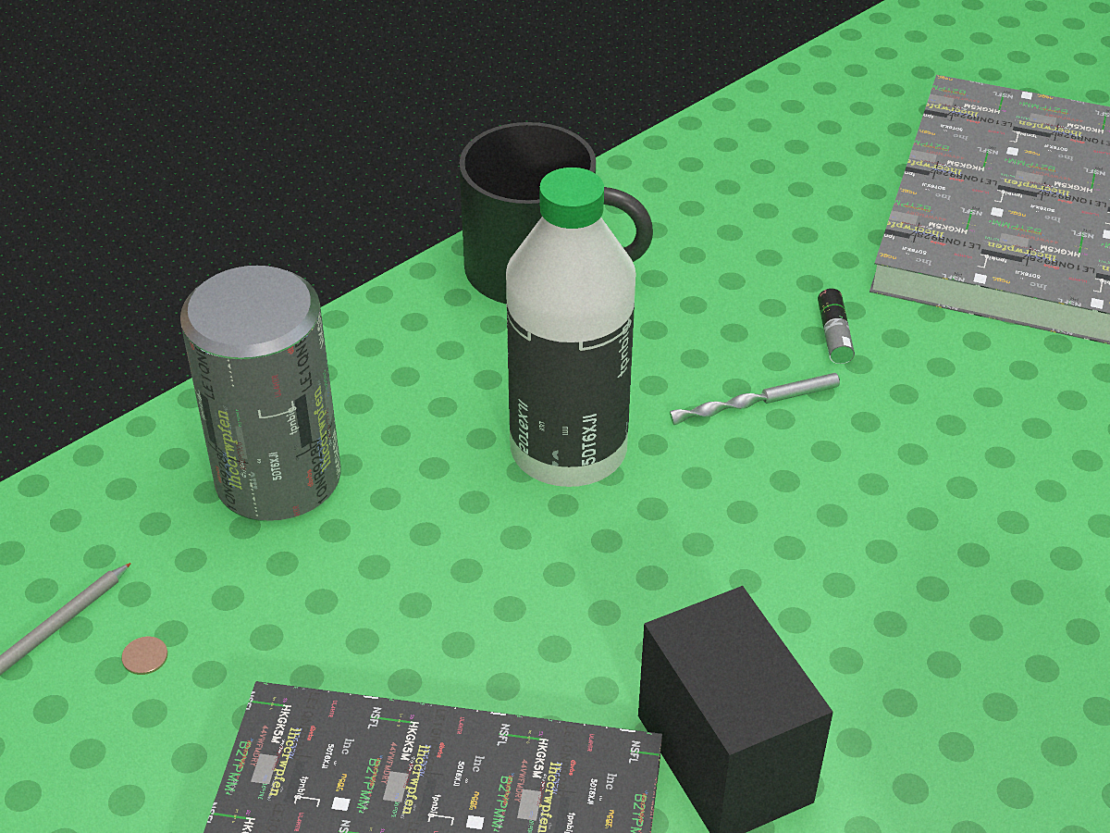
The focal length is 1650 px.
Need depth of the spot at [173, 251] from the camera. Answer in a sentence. I'd say 229.9 cm.
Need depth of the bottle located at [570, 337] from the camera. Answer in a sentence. I'd say 79.2 cm.
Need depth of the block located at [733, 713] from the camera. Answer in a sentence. I'd say 68.1 cm.
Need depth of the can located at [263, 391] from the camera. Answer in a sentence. I'd say 77.8 cm.
